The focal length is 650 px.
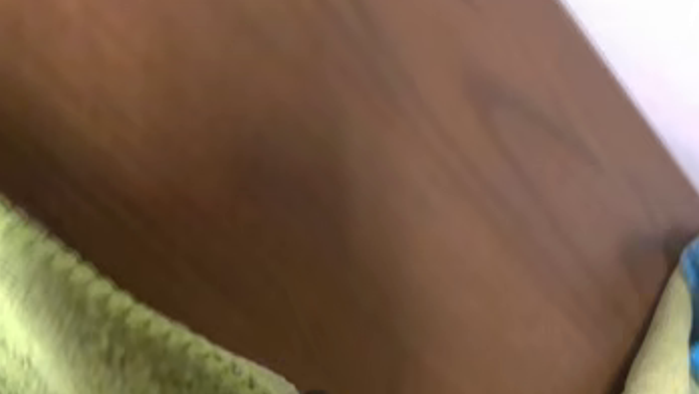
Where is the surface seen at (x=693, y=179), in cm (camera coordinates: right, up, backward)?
(22.7, 1.1, -45.8)

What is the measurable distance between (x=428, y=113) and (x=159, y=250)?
14.0 centimetres

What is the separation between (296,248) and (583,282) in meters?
0.177

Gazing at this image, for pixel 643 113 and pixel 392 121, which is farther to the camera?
pixel 643 113

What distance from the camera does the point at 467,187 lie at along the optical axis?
29.2 centimetres

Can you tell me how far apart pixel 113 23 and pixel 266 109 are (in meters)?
0.059

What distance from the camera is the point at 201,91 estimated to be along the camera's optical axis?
0.690 ft

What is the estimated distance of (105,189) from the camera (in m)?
0.182

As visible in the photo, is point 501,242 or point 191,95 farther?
point 501,242

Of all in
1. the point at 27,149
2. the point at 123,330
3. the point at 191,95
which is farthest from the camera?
the point at 191,95

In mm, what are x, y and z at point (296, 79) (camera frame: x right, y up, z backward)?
(-20, 43, -239)

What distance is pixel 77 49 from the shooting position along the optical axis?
185mm

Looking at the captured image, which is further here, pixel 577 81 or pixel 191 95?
pixel 577 81

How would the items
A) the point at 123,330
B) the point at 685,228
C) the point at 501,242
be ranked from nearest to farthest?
the point at 123,330 → the point at 501,242 → the point at 685,228

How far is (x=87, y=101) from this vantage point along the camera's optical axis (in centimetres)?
18.4

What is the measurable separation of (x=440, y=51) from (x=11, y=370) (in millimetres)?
223

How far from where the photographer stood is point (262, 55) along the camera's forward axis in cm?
23.0

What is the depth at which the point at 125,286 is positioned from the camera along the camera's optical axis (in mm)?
182

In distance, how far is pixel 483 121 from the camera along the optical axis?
12.16 inches

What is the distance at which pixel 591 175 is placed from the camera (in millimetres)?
364

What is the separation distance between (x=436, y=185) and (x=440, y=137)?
0.023 meters

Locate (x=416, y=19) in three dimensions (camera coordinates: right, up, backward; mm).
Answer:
(29, 78, -292)

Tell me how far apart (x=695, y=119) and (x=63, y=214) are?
1.277 feet
